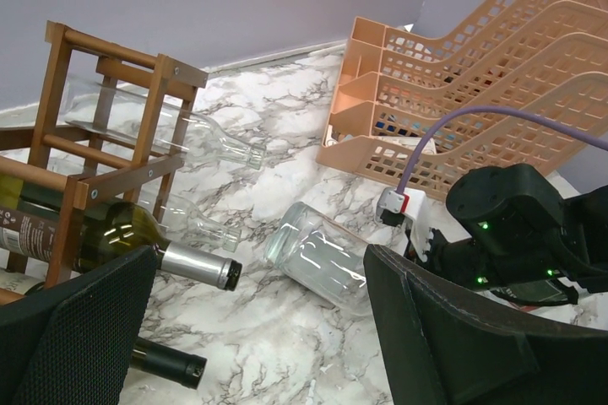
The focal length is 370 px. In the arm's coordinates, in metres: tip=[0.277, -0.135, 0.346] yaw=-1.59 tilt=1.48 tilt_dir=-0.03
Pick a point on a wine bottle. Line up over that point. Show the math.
Wine bottle: pixel (209, 145)
Going straight down, the gripper lands at: (221, 385)
Offset right in the image ≈ -0.038 m
Offset up in the image ≈ 0.224 m
Image right, in the arm's axes = (cos(yaw), sin(yaw)) = (cos(-1.59), sin(-1.59)) = (-0.019, -1.000)
Image up, in the arm's axes = (-sin(yaw), cos(yaw)) = (1.000, -0.019)
Move = offset right × image right + offset up × image up = -0.038 × (-0.019, -1.000) + 0.224 × (1.000, -0.019) = (0.225, 0.034) m
Target = tip + move = (0.277, -0.135) + (0.225, 0.034) = (0.502, -0.101) m
Length of the move = √(0.225² + 0.034²) = 0.228 m
Lined up to begin with (within 0.02 m)? 0.228 ≥ 0.02, so no
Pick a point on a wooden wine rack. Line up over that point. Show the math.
Wooden wine rack: pixel (158, 73)
Going straight down, the gripper lands at: (221, 385)
Offset right in the image ≈ -0.090 m
Offset up in the image ≈ 0.233 m
Image right, in the arm's axes = (cos(yaw), sin(yaw)) = (cos(-1.59), sin(-1.59)) = (-0.019, -1.000)
Image up, in the arm's axes = (-sin(yaw), cos(yaw)) = (1.000, -0.019)
Move = offset right × image right + offset up × image up = -0.090 × (-0.019, -1.000) + 0.233 × (1.000, -0.019) = (0.235, 0.086) m
Target = tip + move = (0.277, -0.135) + (0.235, 0.086) = (0.512, -0.049) m
Length of the move = √(0.235² + 0.086²) = 0.250 m
Lined up to begin with (within 0.02 m)? 0.250 ≥ 0.02, so no
